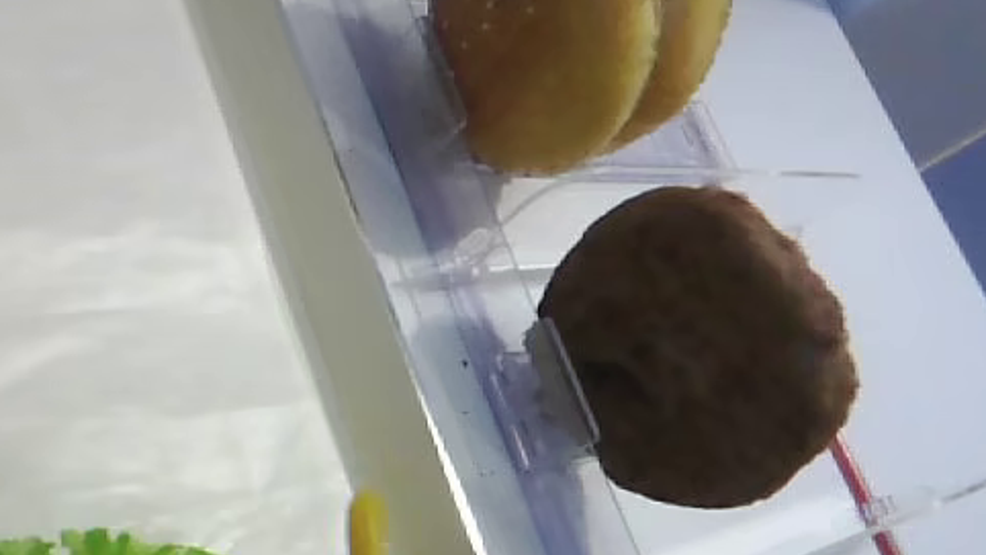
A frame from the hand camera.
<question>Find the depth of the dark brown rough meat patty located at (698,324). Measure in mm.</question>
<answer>271mm</answer>
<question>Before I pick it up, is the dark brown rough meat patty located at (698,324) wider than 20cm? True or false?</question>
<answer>false</answer>
